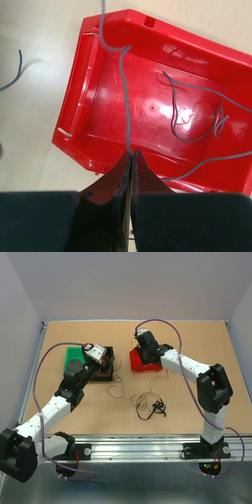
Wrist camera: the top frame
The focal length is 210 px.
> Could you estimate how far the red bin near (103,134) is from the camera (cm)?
Around 22.7 cm.
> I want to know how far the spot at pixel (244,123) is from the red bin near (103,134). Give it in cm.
Around 14.3 cm.
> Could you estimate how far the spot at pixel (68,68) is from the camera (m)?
Around 0.219 m.
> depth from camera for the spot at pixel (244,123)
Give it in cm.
Around 18.9 cm.
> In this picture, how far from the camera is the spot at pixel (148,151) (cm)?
Around 23.5 cm.
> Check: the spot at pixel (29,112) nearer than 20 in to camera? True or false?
True.
